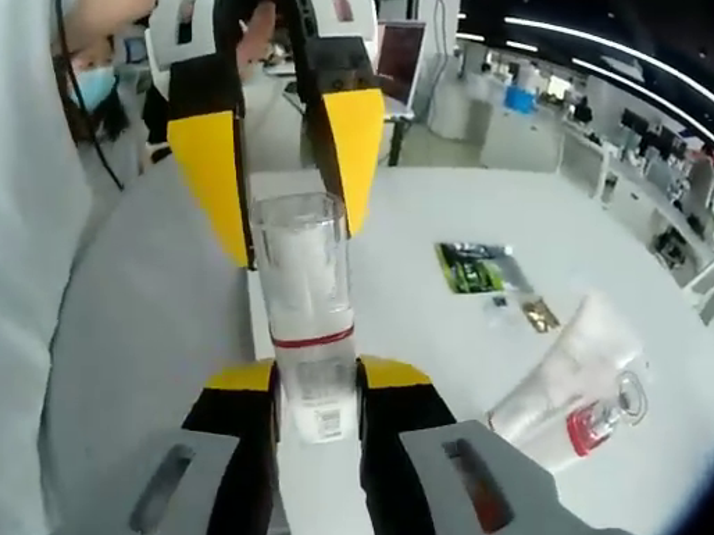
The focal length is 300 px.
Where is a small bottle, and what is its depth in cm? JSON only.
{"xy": [299, 229], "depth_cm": 7.8}
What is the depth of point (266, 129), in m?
1.786
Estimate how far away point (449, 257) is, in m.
0.435
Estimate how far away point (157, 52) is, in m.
0.076
